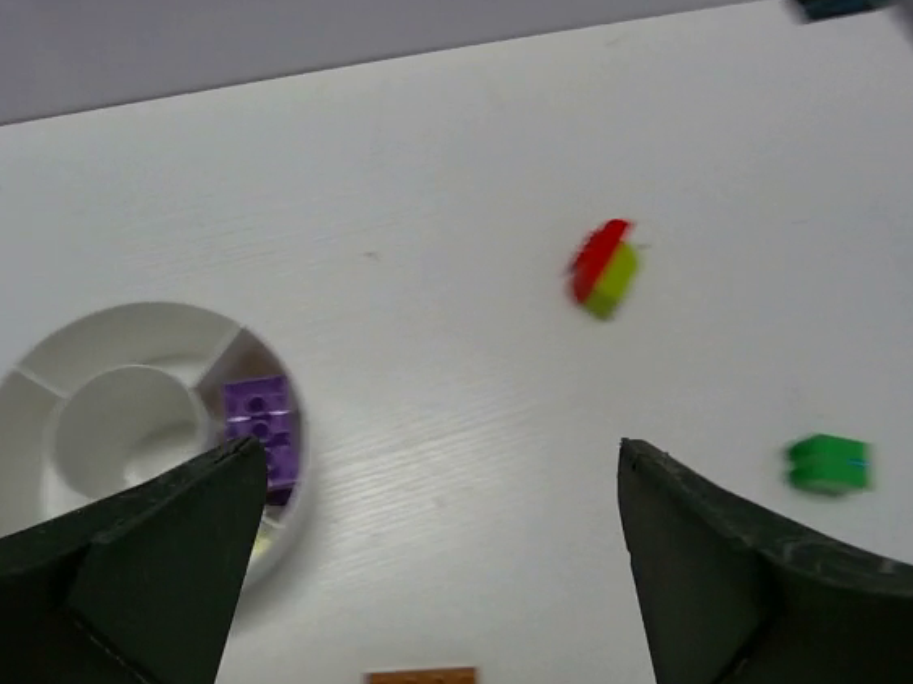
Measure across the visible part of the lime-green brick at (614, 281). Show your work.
Real size: about 5.0 cm
Opposite edges: (595, 313), (633, 251)
Size in the image = sqrt((633 - 595)^2 + (313 - 251)^2) = 73 px
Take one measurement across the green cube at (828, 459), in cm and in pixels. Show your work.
Real size: about 4.0 cm
Opposite edges: (828, 435), (828, 493)
Size in the image = 493 - 435 = 58 px
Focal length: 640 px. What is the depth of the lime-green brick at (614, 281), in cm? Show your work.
Distance from the camera = focal length * real size / size in the image = 640 * 5.0 / 73 = 43.8 cm
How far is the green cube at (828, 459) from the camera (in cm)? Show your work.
Distance from the camera = focal length * real size / size in the image = 640 * 4.0 / 58 = 44.1 cm
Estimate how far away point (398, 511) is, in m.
0.391
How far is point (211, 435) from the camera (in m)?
0.294
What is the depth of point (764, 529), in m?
0.089
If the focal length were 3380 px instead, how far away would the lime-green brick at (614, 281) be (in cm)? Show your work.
Distance from the camera = focal length * real size / size in the image = 3380 * 5.0 / 73 = 231.5 cm
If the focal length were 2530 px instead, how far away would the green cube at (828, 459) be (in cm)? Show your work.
Distance from the camera = focal length * real size / size in the image = 2530 * 4.0 / 58 = 174.5 cm
